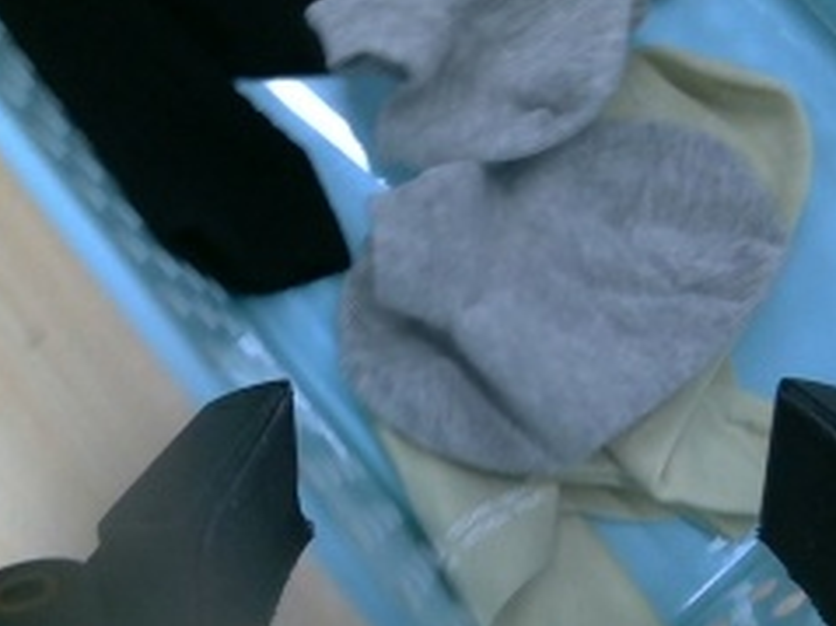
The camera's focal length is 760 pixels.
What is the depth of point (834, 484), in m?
0.083
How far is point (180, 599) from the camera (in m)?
0.068
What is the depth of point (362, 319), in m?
0.207
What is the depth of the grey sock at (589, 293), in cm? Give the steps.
Actual size ≈ 12.1 cm
Edge pixels: (346, 361), (784, 239)
Apparent size = √((784 − 346)² + (361 − 239)²) = 455 px
Depth = focal length × actual size ÷ apparent size = 760 × 12.1 ÷ 455 = 20.2 cm
